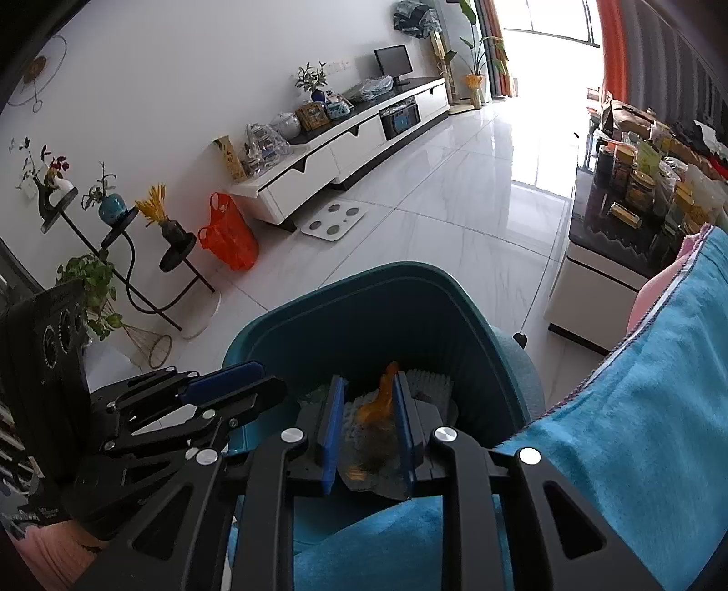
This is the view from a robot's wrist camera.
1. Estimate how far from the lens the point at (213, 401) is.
I'd say 13 centimetres.
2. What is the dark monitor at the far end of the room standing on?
It is standing on the long low cabinet with white drawers.
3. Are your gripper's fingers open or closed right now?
They're open
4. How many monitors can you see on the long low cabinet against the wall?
Just one
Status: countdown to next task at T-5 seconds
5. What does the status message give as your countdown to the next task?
The countdown is at T-5 seconds.
